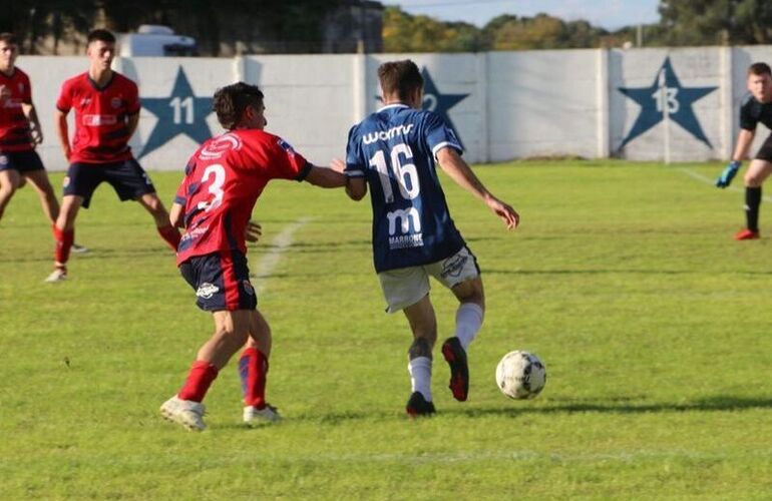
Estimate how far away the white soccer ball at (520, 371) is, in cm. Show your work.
Edges: (495, 374), (546, 374)
Actual span ≈ 24.5 cm
Span in pixels = 546 - 495 = 51 px
Focal length ≈ 3060 px
Distance from the camera = focal length · actual span / span in pixels = 3060 · 24.5 / 51 = 1470.0 cm
